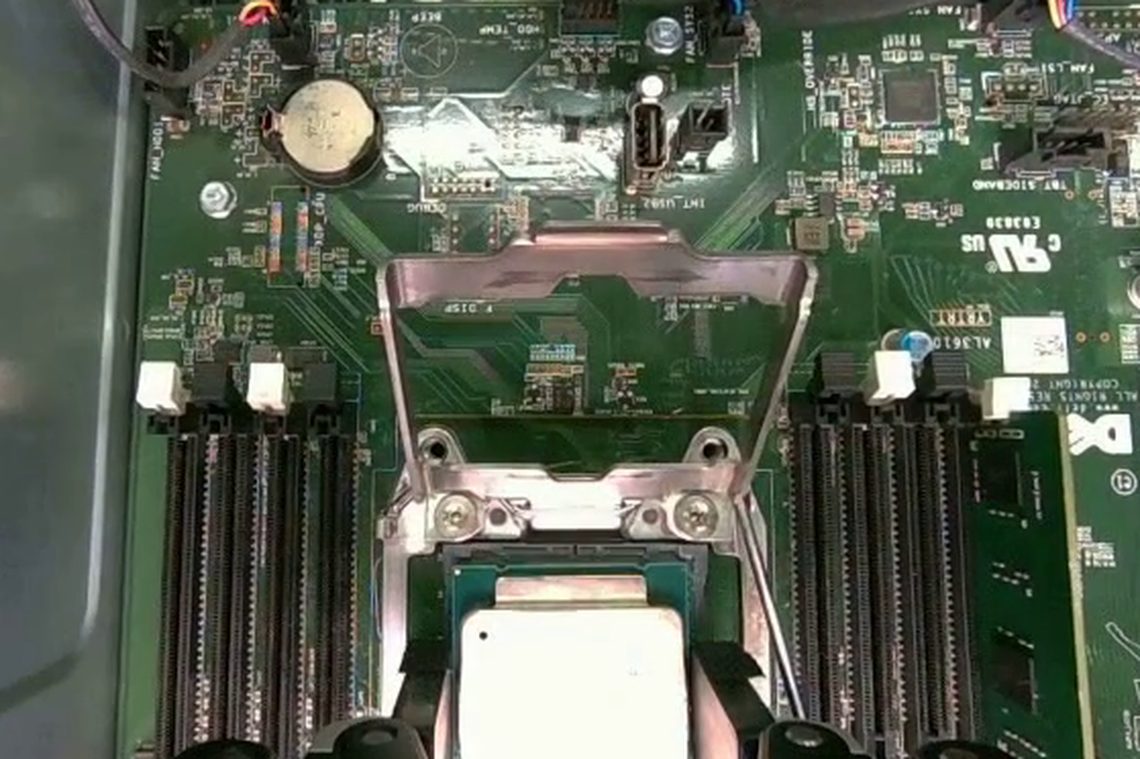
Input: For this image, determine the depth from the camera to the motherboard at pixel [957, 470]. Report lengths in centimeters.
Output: 16 centimeters.
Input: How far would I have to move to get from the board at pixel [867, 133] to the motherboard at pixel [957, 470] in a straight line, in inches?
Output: 3 inches.
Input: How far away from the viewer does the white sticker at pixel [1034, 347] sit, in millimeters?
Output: 163 millimeters.
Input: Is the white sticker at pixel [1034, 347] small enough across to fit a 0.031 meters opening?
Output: Yes.
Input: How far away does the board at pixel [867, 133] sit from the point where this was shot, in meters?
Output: 0.17 meters.
